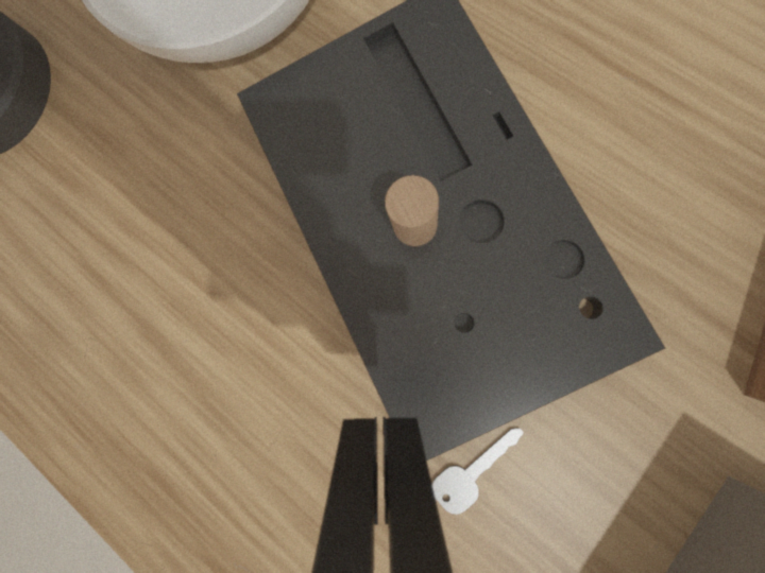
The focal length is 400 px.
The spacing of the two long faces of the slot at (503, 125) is 0.4 centimeters.
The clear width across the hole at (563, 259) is 1.8 centimeters.
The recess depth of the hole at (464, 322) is 0.8 centimeters.
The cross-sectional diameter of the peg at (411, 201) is 2.1 centimeters.
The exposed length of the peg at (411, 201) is 3.7 centimeters.
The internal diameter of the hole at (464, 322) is 0.9 centimeters.
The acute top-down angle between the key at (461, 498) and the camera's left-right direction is 42 degrees.
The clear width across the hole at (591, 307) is 1.0 centimeters.
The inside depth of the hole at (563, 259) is 0.4 centimeters.
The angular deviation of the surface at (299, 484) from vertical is 90 degrees.
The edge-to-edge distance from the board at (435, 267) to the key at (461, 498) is 0.6 centimeters.
